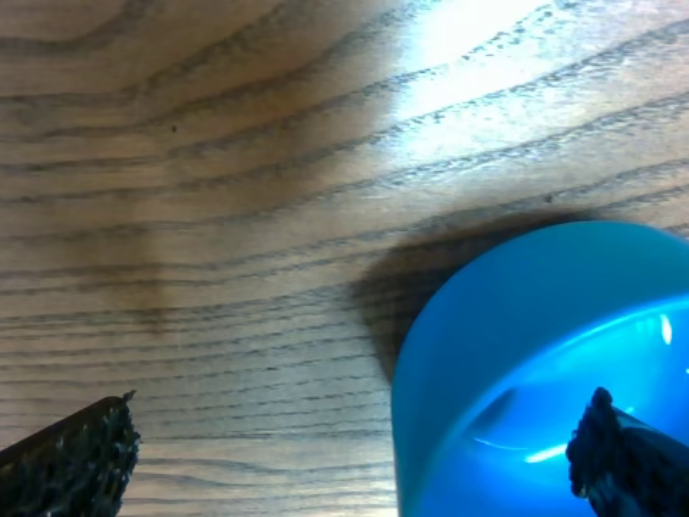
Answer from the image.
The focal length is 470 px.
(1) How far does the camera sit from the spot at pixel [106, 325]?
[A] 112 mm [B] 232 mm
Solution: A
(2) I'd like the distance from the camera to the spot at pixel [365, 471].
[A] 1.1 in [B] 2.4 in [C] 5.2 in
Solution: C
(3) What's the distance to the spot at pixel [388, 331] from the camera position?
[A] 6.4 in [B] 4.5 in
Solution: B
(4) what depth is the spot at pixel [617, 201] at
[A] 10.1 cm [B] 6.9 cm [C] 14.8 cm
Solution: A
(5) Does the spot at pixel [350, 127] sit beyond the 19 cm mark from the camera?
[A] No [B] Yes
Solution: A
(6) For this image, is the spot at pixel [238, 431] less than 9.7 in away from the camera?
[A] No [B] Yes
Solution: B
